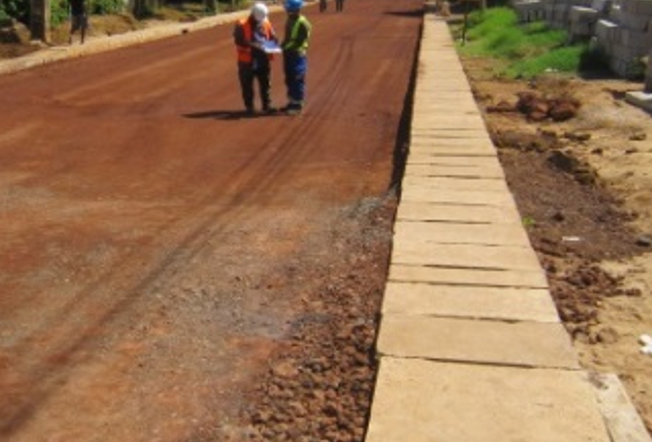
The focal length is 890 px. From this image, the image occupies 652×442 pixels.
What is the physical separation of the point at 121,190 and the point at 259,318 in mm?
3315

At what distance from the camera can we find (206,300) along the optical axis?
16.8ft

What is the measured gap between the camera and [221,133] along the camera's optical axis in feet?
34.8

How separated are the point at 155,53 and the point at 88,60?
2039 millimetres

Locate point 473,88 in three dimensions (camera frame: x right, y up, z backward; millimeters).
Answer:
(2394, 2181, -14924)

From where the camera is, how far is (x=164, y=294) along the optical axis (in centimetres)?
518

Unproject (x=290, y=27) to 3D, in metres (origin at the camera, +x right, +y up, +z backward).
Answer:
(-0.47, 2.53, -11.58)

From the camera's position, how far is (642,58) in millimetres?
14715

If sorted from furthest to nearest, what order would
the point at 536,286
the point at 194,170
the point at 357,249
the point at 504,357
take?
the point at 194,170, the point at 357,249, the point at 536,286, the point at 504,357

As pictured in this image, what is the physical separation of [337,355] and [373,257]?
1.55 metres

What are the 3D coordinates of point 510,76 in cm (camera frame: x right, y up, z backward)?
(332, 264, -1661)

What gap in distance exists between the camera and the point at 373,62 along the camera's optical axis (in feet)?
65.1

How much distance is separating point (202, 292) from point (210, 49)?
17666 mm

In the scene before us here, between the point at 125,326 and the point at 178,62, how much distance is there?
49.7 feet

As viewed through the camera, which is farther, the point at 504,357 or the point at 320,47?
the point at 320,47

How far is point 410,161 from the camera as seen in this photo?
827cm

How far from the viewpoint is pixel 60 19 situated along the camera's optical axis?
24.6 metres

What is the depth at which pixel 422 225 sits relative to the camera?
6226 millimetres

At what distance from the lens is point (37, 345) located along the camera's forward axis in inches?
173

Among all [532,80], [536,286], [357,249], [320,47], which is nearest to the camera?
[536,286]

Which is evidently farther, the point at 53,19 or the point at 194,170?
the point at 53,19

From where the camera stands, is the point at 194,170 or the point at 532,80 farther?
the point at 532,80

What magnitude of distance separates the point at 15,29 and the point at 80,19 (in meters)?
2.01
